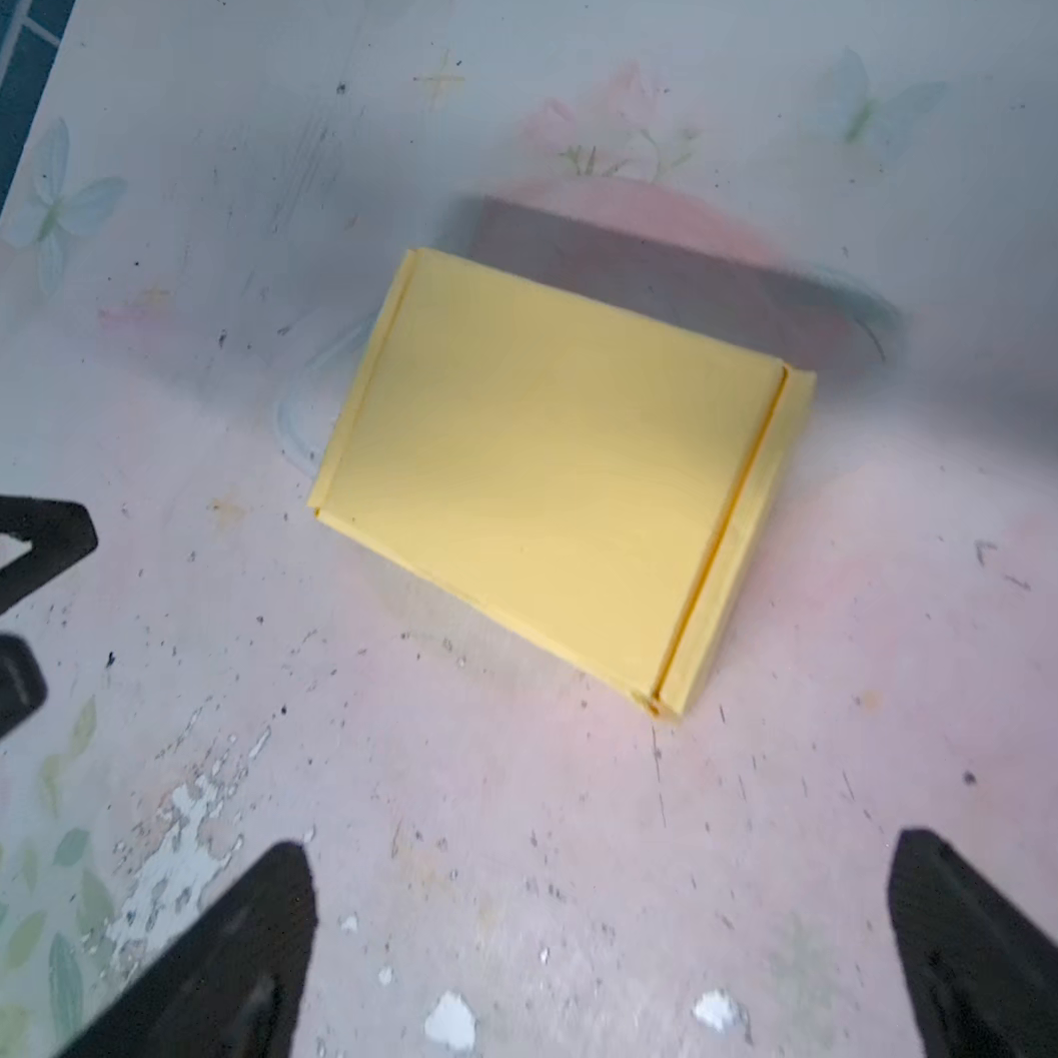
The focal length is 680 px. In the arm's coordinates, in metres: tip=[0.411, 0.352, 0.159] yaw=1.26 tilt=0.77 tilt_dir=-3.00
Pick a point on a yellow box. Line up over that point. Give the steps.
Yellow box: pixel (560, 446)
Going straight down, the gripper lands at: (758, 738)
Error right in the picture ≈ -0.051 m
Error up in the picture ≈ 0.088 m
Picture right, in the arm's axes = (cos(yaw), sin(yaw)) = (cos(1.26), sin(1.26)) = (0.306, 0.952)
Picture up, in the arm's axes = (-sin(yaw), cos(yaw)) = (-0.952, 0.306)
Move = error right × picture right + error up × picture up = -0.051 × (0.306, 0.952) + 0.088 × (-0.952, 0.306) = (-0.099, -0.022) m
New position = tip + move = (0.411, 0.352) + (-0.099, -0.022) = (0.312, 0.330) m
Distance to move = √((-0.099)² + (-0.022)²) = 0.101 m
Lined up before moving (within 0.02 m)? 0.101 ≥ 0.02, so no
